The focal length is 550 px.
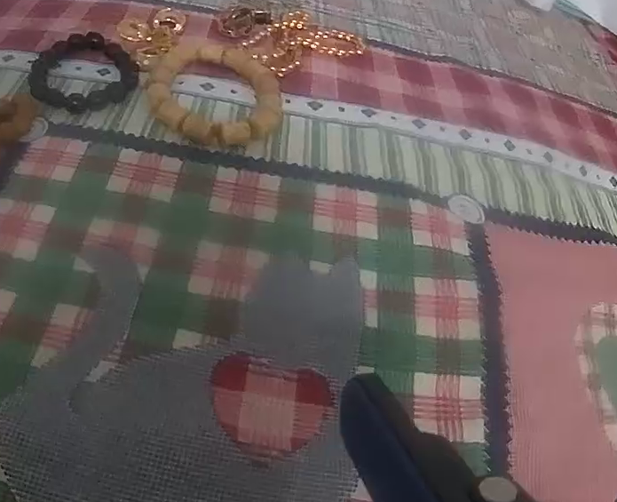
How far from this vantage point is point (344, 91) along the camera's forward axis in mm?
346

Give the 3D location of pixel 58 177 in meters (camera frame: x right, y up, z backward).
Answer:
(-0.122, 0.036, -0.246)

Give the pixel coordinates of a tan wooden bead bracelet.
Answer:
[217,97]

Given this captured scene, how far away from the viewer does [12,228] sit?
22.1 centimetres

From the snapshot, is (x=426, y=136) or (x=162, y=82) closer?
(x=162, y=82)

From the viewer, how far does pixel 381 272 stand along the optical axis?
25.6 cm

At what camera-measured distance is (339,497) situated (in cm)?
18.4

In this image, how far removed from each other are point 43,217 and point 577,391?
26.9 centimetres

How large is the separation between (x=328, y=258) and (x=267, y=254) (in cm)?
2.8

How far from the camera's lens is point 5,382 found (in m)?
0.176

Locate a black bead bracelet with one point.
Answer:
(83, 75)

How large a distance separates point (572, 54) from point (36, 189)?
1.692 feet

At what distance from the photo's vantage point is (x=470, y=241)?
0.927 feet

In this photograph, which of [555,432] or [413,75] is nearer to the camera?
[555,432]

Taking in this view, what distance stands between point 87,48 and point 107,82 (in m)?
0.040

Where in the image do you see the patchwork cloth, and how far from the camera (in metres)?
[561, 304], 0.270 metres

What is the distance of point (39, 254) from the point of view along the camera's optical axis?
21.7cm

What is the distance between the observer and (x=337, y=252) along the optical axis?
25.7cm

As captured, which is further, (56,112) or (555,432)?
(56,112)

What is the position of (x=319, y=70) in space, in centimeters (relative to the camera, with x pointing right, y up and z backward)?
(1.1, 12.0, -35.6)

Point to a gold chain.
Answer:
(295, 35)
